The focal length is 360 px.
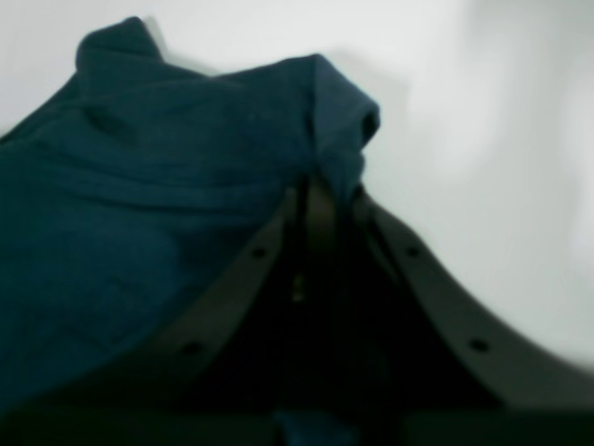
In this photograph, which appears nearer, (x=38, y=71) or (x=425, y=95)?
(x=425, y=95)

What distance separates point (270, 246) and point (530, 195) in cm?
8.4

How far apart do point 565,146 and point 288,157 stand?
0.093 m

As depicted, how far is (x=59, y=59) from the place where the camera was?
220mm

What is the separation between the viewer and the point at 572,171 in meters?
0.101

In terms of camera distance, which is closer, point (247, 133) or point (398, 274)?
point (398, 274)

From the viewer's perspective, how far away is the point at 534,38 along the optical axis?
10.9 centimetres

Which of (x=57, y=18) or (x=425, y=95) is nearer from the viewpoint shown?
(x=425, y=95)

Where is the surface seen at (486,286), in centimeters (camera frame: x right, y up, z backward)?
(6.2, -2.1, -11.1)

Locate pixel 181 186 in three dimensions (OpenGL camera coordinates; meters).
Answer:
(-0.046, 0.015, -0.152)

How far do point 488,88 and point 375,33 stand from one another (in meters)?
0.049

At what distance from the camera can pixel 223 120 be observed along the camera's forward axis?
14.6 centimetres

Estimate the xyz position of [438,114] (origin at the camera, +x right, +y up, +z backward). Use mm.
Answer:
(51, 39, -123)

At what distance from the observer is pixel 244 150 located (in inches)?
5.65

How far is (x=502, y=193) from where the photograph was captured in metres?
0.111

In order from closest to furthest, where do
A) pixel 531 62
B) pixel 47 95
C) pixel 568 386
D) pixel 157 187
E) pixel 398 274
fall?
pixel 568 386 < pixel 398 274 < pixel 531 62 < pixel 157 187 < pixel 47 95

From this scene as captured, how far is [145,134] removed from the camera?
15.8cm

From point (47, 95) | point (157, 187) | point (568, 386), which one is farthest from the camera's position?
point (47, 95)

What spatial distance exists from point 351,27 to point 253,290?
11.7 cm

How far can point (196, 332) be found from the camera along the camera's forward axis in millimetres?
63

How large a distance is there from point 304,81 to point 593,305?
123 mm

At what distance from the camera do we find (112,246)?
6.27 inches

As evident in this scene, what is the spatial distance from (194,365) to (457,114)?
0.113m
